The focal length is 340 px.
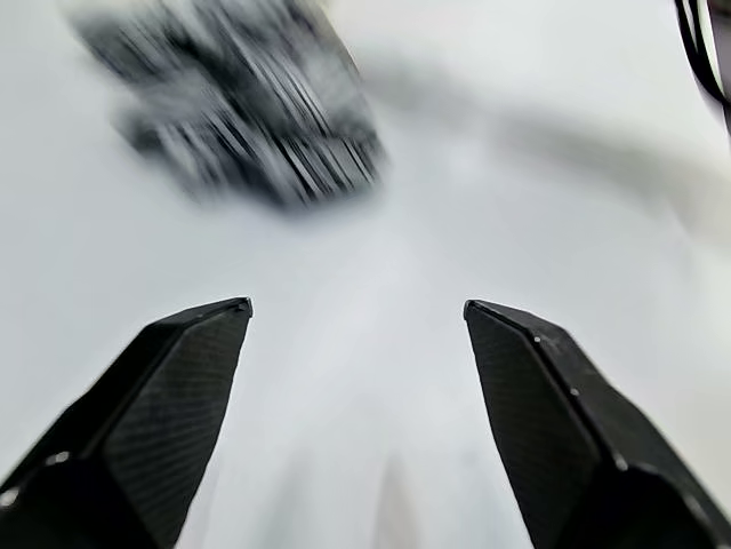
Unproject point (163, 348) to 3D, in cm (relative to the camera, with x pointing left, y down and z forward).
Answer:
(3.7, 1.0, 6.3)

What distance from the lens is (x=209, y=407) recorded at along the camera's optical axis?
0.077 m

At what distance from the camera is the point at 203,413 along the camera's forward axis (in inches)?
2.94

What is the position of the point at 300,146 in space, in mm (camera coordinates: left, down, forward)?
(42, -91, 216)

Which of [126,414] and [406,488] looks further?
[406,488]

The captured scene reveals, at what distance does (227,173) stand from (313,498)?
183 millimetres

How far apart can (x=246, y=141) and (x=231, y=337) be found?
168 mm

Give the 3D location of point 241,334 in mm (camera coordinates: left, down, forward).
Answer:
(35, 11, 95)

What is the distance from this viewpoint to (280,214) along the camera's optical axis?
204mm

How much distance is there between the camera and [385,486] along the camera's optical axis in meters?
0.131

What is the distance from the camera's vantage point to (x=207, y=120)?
21.7 cm

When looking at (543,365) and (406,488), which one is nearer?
(543,365)

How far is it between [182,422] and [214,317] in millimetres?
24

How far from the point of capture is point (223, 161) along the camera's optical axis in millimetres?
212

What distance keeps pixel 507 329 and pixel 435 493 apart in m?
0.089

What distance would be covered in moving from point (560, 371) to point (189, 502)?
7.5 cm

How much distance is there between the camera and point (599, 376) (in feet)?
0.194

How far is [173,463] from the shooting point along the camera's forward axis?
6.3cm

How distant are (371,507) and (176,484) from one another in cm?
8.4

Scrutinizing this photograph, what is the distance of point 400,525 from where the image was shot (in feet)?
0.410
